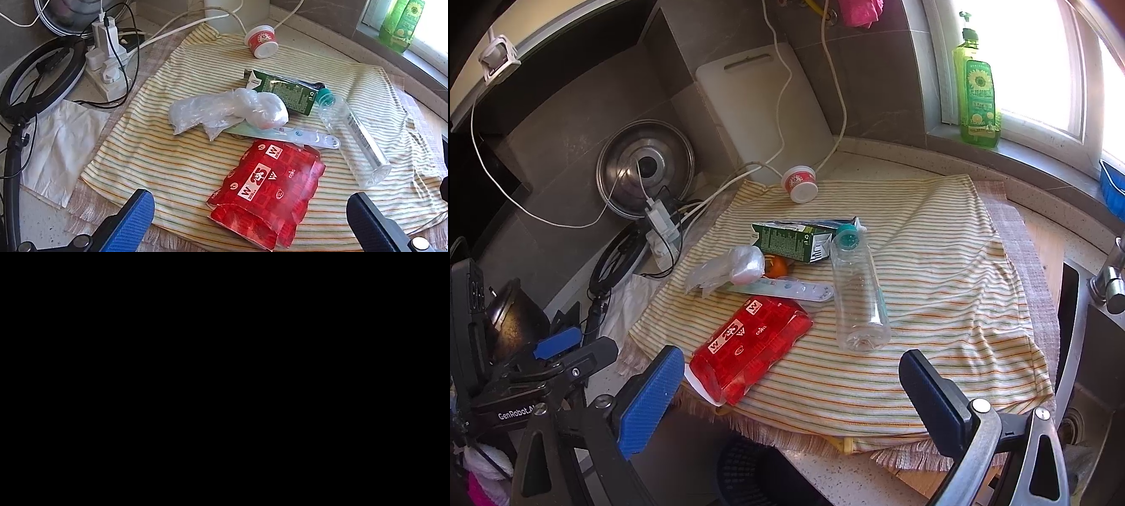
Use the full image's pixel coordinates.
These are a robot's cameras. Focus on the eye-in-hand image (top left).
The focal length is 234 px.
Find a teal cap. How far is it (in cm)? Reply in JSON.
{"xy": [325, 97], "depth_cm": 38.5}
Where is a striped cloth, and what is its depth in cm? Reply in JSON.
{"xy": [171, 153], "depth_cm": 30.6}
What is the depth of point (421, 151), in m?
0.376
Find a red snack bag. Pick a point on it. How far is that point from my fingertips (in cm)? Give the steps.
Where the fingertips would meet: pixel (247, 188), depth ≈ 13.1 cm
Red snack bag: pixel (270, 190), depth ≈ 26.4 cm
Ahead = object depth - fingertip depth = 26.4 - 13.1 = 13.3 cm
Right of the fingertips ≈ 2.6 cm
Down from the fingertips ≈ 3.9 cm
Distance = sqrt(ahead^2 + right^2 + down^2) = sqrt(13.3^2 + 2.6^2 + 3.9^2) = 14.1 cm
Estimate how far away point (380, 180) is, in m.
0.294
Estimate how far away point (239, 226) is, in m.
0.238
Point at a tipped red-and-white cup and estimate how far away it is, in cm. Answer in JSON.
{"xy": [261, 41], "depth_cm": 46.2}
